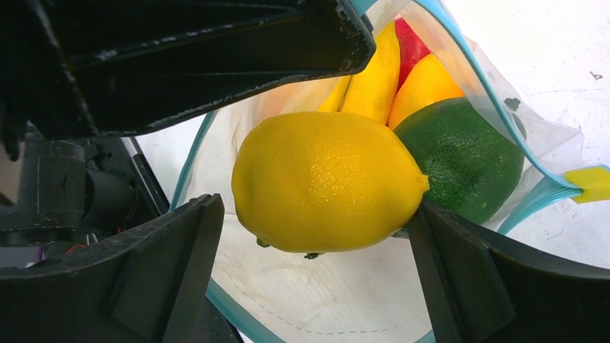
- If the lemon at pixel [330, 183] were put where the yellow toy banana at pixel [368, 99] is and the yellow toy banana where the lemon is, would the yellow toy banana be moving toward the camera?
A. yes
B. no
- A.
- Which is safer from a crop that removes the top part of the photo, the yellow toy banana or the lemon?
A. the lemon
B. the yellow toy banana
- A.
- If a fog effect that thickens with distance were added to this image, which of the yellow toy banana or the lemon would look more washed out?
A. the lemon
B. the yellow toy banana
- B.
